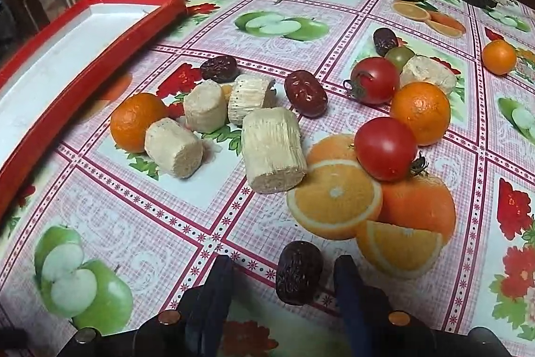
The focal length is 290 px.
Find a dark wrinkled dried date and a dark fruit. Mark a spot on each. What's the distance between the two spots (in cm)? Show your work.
Dark wrinkled dried date: at (305, 94), depth ≈ 15.7 cm
Dark fruit: at (300, 264), depth ≈ 11.3 cm
Offset across the image ≈ 8.3 cm
Depth offset = 15.7 - 11.3 = 4.4 cm
Distance = √(offset across the image² + depth offset²) = √(8.3² + 4.4²) = 9.4 cm
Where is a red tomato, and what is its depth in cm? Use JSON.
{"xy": [383, 143], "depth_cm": 13.0}
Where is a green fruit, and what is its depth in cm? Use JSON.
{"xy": [109, 313], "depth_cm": 11.5}
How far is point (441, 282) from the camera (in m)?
0.119
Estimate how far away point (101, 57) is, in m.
0.175
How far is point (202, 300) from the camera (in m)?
0.086
